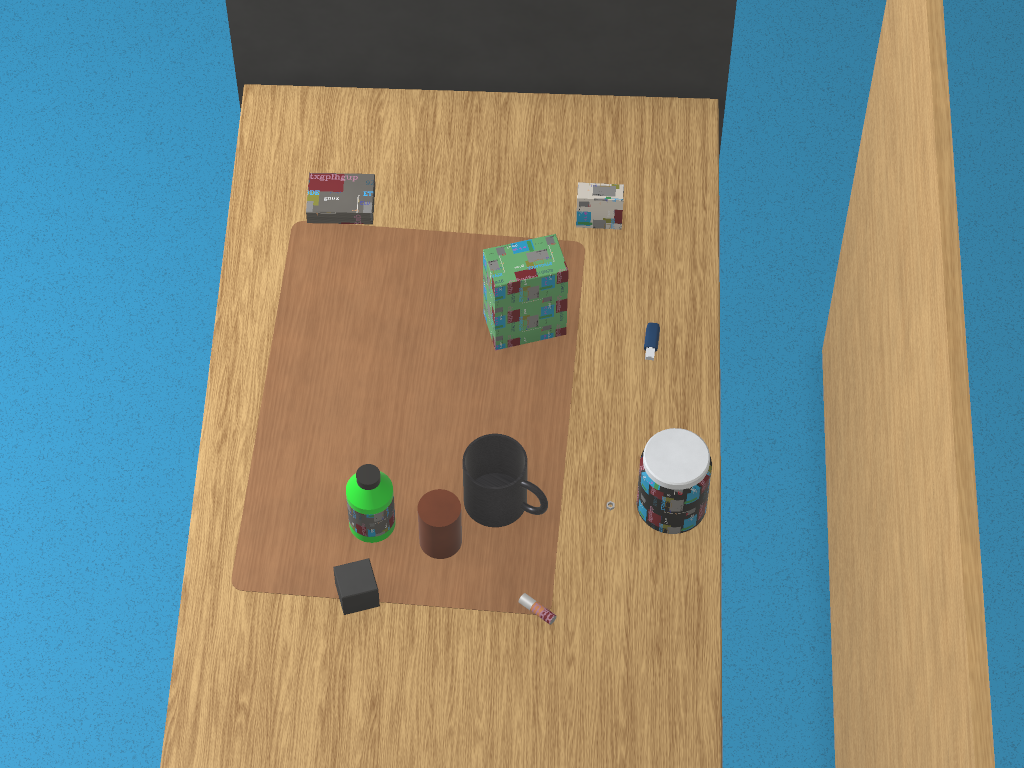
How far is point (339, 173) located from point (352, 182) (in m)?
0.02

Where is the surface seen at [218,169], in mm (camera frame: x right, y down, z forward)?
(-503, -367, 4421)

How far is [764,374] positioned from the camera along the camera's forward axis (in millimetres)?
4194

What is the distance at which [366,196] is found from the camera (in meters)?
3.53

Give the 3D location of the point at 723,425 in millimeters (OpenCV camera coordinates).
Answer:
(339, 67, 4141)

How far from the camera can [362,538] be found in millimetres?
3261

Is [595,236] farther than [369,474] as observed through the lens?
Yes

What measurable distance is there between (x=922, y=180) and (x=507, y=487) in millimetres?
631

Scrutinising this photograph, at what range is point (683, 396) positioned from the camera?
3.39 metres

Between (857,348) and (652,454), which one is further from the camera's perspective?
(857,348)

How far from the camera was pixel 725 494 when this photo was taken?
407.1 cm

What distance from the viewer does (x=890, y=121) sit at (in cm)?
341.3

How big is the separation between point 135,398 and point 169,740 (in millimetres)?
1142

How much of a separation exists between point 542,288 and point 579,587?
0.39m

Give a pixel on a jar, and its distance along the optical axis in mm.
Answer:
[674, 481], 3173 mm

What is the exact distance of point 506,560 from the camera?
3.25 meters

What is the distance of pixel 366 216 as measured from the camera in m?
3.52

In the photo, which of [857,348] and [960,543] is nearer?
[960,543]
